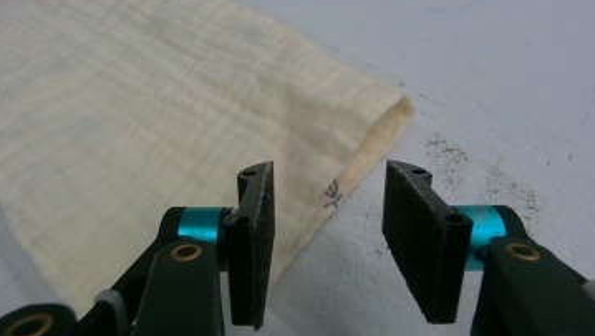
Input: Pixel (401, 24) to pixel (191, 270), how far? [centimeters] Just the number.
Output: 18.7
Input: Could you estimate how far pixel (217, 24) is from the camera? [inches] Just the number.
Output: 7.7
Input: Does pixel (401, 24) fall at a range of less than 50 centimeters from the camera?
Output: Yes
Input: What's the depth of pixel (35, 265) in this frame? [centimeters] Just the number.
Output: 12.6
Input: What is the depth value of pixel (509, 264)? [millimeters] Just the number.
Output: 64
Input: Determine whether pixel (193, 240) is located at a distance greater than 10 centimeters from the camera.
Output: No
